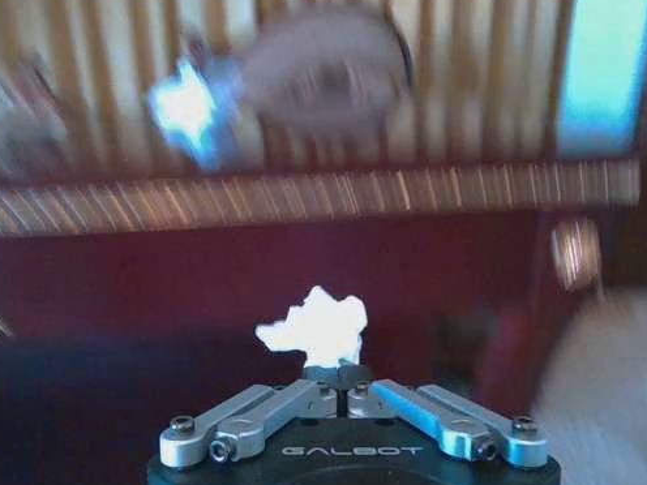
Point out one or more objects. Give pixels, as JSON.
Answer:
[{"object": "paper wad", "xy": [313, 323]}]

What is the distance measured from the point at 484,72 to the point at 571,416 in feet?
5.94

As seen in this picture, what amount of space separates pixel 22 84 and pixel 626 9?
2148 millimetres

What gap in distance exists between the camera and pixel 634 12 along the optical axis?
1.79 m

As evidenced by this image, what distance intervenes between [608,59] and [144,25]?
191.1 centimetres

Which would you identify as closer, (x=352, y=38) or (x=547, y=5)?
(x=352, y=38)

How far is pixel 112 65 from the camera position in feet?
7.57

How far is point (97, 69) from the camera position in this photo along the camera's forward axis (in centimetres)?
230.2

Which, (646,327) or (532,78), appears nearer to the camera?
(646,327)

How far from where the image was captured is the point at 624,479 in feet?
3.69

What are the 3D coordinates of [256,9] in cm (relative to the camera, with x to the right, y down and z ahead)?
(-29.9, -103.5, 227.8)

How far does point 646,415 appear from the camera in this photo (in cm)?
131.5

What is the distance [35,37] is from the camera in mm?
2218

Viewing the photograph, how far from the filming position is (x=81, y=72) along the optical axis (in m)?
2.29

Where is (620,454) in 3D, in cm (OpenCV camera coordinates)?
(69.6, 49.8, 119.1)

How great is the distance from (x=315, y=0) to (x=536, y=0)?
1.29 m

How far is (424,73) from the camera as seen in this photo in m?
2.55
